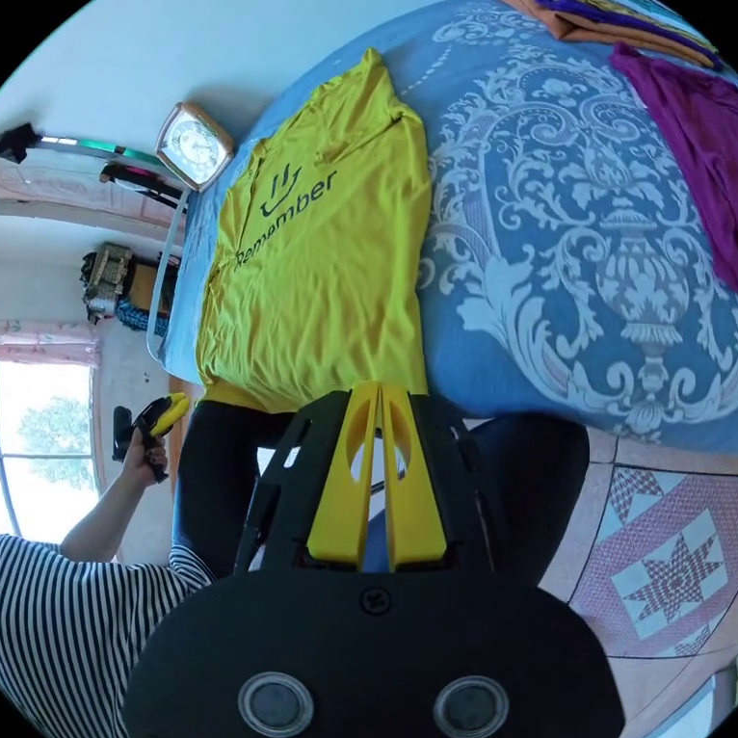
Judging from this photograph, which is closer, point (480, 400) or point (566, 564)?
point (480, 400)

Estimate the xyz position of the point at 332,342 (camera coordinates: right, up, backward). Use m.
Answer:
(-0.052, 0.038, -0.386)

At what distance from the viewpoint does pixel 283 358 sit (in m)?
0.467

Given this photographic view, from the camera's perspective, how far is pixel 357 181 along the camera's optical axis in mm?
419

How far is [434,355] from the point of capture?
0.286 meters

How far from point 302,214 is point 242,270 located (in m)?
0.269

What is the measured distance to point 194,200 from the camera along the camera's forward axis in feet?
4.650

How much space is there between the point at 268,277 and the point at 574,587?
56.31 inches

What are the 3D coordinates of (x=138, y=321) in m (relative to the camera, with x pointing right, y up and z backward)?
(-2.888, 0.660, -2.661)

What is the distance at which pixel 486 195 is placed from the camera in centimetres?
27.4

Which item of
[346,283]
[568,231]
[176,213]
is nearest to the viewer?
[568,231]

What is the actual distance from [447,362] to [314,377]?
0.222 metres

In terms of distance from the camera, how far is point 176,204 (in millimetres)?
1521

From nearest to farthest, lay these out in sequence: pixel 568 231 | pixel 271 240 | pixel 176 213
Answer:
pixel 568 231
pixel 271 240
pixel 176 213

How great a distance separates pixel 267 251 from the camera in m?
0.602

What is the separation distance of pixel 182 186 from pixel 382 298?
1.976 m

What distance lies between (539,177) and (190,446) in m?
0.864

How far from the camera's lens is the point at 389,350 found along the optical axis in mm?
313

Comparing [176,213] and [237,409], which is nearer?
[237,409]

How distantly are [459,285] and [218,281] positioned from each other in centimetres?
82.3

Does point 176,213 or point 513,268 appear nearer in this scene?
point 513,268

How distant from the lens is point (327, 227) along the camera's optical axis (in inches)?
17.33

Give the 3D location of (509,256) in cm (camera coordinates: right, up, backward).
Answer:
(14.4, 11.9, -24.8)
